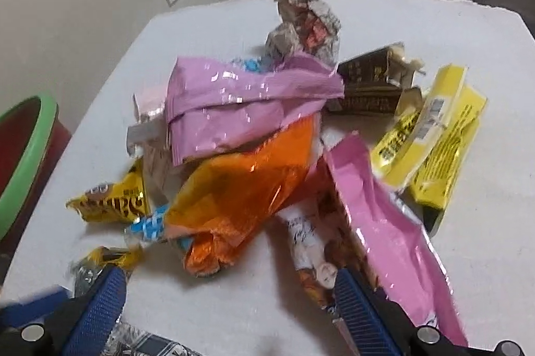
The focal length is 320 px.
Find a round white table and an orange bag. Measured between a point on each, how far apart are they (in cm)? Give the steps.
Round white table: pixel (490, 200), depth: about 17.0 cm
Orange bag: pixel (249, 189), depth: about 15.9 cm
Difference across the image: about 17.4 cm
Depth difference = 17.0 - 15.9 = 1.1 cm
Distance = sqrt(difference across the image^2 + depth difference^2) = sqrt(17.4^2 + 1.1^2) = 17.4 cm
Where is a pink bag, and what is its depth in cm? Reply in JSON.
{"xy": [244, 95], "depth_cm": 17.7}
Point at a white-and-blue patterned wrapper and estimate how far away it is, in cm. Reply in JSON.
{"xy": [149, 227], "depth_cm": 19.9}
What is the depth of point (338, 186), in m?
0.156
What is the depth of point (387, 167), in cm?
19.2
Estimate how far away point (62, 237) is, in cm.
27.2
